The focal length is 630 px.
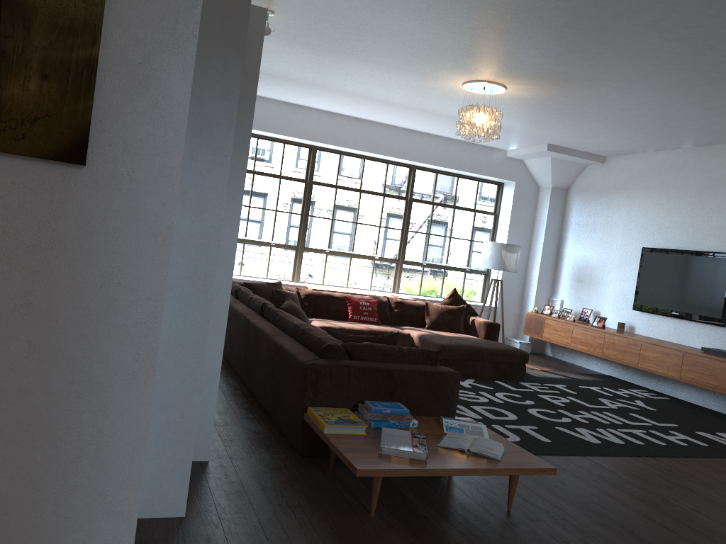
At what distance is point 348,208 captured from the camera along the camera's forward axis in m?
9.03

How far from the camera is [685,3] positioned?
12.6ft

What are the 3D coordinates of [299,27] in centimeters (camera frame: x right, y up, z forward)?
(-53, 204, 523)

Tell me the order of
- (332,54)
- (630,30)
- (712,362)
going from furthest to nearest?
(712,362) → (332,54) → (630,30)

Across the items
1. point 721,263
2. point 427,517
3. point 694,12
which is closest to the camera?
point 427,517

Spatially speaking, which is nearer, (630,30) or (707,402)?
(630,30)

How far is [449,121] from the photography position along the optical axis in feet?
26.3

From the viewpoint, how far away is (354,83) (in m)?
6.82

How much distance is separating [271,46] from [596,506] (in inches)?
184

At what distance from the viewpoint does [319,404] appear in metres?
3.62

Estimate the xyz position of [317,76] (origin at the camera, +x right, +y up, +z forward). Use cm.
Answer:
(-48, 209, 670)

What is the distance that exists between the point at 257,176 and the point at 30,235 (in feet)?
24.3

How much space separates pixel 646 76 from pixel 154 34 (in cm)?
500

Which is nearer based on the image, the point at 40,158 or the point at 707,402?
the point at 40,158

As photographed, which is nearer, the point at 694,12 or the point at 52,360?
the point at 52,360

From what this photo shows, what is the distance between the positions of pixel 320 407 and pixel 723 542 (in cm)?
221

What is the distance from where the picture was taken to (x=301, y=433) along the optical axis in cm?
360

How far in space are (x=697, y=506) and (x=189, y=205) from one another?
3.36m

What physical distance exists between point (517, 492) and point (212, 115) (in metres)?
2.59

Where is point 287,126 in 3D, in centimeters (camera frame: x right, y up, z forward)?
(-99, 191, 826)

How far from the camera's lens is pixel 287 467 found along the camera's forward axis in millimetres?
3445

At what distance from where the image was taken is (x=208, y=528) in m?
2.63

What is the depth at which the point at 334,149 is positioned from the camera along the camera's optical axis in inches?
347
